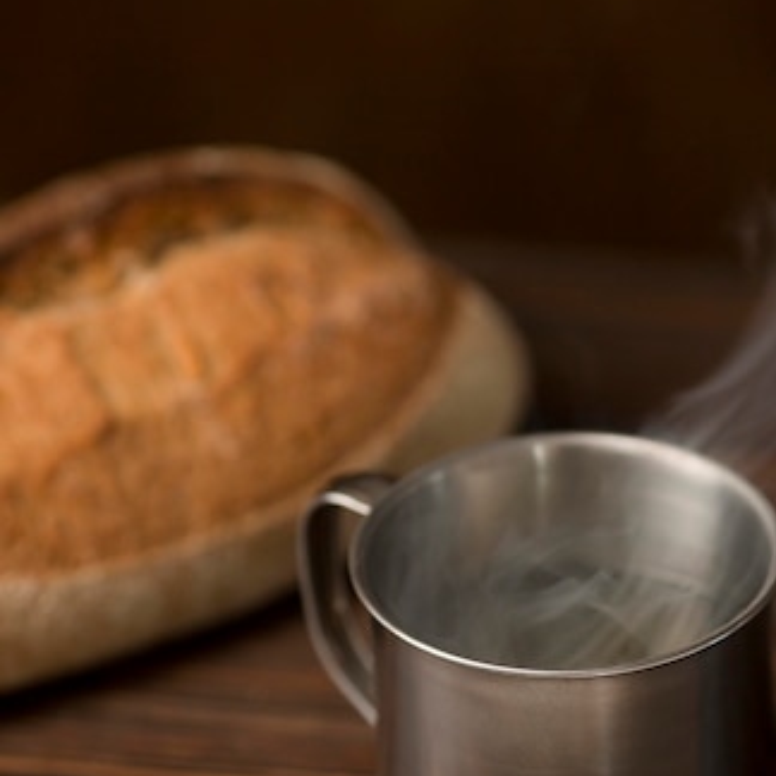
Is it the surface at (x=240, y=564) or the metal mug that's closer to the camera? Return JSON.
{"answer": "metal mug"}
How far does the surface at (x=635, y=698) lie from the point of view of this shot? In inches, please. Return JSON.
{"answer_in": 22.4}
the camera and the mug rim more than 50 inches apart? Return JSON.
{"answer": false}
